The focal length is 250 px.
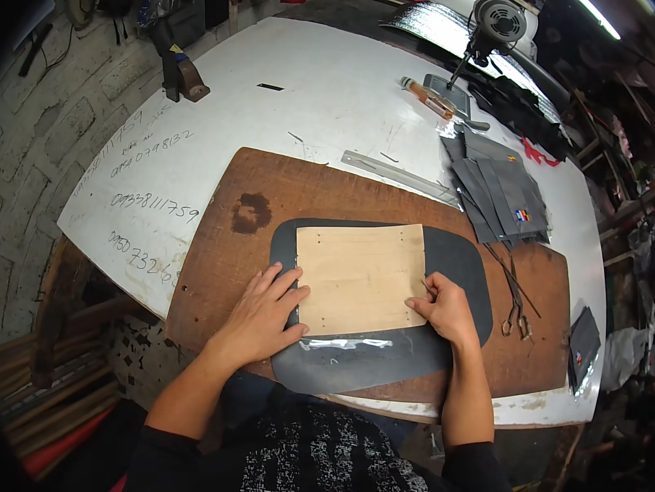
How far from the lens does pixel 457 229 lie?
0.474m

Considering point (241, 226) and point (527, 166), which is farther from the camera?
point (527, 166)

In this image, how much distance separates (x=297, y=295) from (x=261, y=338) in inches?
3.25

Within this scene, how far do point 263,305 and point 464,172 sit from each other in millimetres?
527

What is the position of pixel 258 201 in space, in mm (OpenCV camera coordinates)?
(-125, -80, 442)

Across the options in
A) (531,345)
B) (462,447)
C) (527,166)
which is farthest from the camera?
(527,166)

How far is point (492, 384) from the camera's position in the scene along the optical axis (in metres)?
0.365

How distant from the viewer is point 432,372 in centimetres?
37.1

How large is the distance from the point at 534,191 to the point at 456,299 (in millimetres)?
487

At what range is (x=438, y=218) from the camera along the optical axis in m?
0.478

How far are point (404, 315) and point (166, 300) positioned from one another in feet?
1.365

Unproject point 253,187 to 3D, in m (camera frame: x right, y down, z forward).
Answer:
(-0.139, -0.110, 0.452)

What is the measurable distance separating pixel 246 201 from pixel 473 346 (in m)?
0.452

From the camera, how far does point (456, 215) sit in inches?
19.22

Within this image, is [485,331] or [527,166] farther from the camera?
[527,166]

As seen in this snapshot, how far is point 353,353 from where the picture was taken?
0.367 m

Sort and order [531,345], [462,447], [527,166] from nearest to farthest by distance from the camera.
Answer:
[462,447], [531,345], [527,166]

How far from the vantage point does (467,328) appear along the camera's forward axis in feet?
1.049

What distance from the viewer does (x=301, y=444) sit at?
25.2 cm

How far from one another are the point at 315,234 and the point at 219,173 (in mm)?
255

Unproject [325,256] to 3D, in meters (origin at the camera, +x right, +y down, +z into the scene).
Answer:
(-0.004, 0.018, 0.411)

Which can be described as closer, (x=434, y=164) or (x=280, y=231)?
(x=280, y=231)

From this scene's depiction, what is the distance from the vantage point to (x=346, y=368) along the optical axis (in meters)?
0.355
